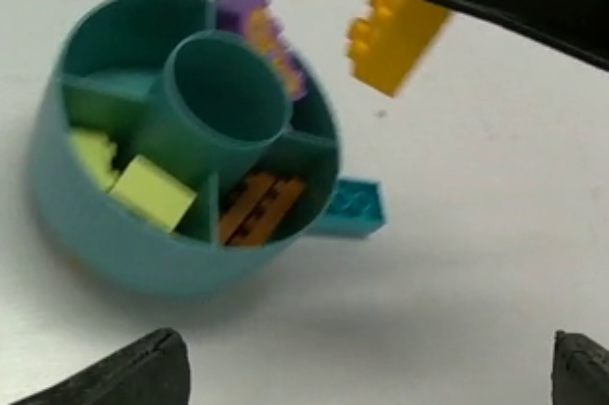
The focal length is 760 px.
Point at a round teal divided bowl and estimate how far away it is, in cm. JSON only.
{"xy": [144, 43], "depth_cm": 42.3}
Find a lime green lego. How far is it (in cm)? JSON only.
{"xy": [144, 186], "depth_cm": 34.0}
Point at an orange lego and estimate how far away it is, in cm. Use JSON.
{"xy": [394, 33], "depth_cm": 28.5}
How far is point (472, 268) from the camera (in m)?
0.579
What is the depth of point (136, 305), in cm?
42.2
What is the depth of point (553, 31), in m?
0.269
